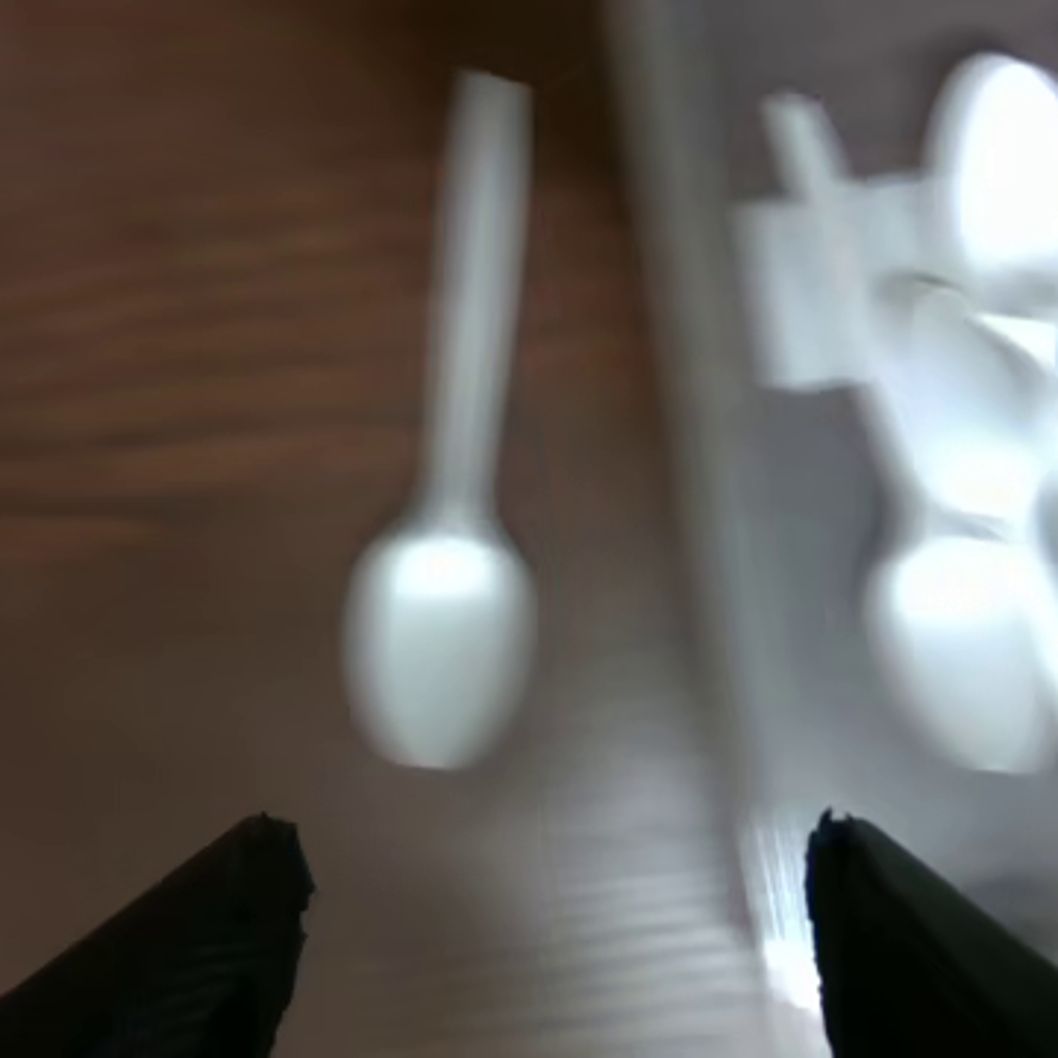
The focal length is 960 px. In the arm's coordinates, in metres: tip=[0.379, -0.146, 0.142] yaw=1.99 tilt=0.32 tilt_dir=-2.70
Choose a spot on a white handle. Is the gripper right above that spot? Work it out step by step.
White handle: at (489, 148)
Where the gripper would land: (547, 583)
Gap right in the image ~ -0.015 m
Gap up in the image ~ 0.106 m
Image right, in the arm's axes = (cos(yaw), sin(yaw)) = (cos(1.99), sin(1.99)) = (-0.407, 0.913)
Image up, in the arm's axes = (-sin(yaw), cos(yaw)) = (-0.913, -0.407)
Move = gap right * image right + gap up * image up = -0.015 * (-0.407, 0.913) + 0.106 * (-0.913, -0.407) = (-0.091, -0.057) m
Target = tip + move = (0.379, -0.146) + (-0.091, -0.057) = (0.288, -0.203) m
Length of the move = sqrt((-0.091)**2 + (-0.057)**2) = 0.107 m
Lined up (within 0.02 m)? 0.107 >= 0.02, so no
